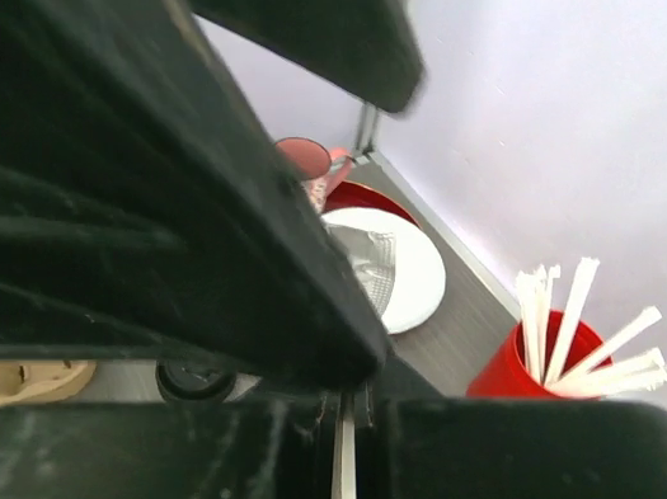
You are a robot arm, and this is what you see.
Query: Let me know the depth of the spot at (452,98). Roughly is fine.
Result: 0.71 m
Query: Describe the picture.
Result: Dark gripper fingers fill much of the view above a grey surface holding a pink mug, a white plate on a red one, and a red cup of white paper-wrapped sticks.
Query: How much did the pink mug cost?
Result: Can't tell from the photo.
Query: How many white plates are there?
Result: One white plate.
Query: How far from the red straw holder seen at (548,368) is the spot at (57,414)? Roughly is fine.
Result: 0.58 m
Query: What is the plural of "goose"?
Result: Geese.
